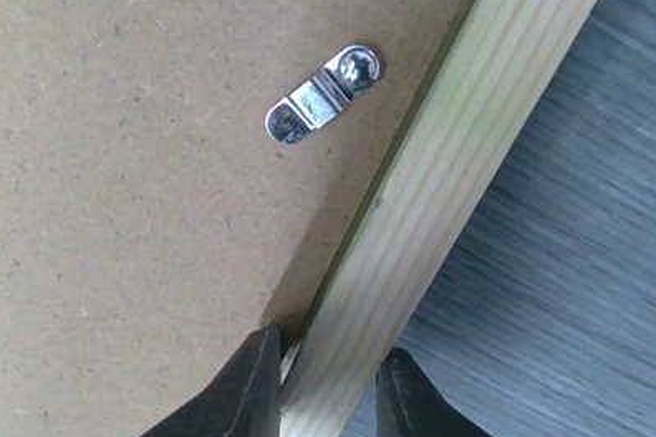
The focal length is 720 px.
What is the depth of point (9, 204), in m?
0.149
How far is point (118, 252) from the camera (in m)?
0.151
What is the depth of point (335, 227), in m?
0.141
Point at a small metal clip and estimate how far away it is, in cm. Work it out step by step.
Position in the image: (353, 72)
Opposite edges: (274, 136), (374, 53)
Apparent size = sqrt((374 - 274)^2 + (136 - 53)^2) = 130 px
Real size: about 2.4 cm
Distance = focal length * real size / apparent size = 720 * 2.4 / 130 = 13.3 cm
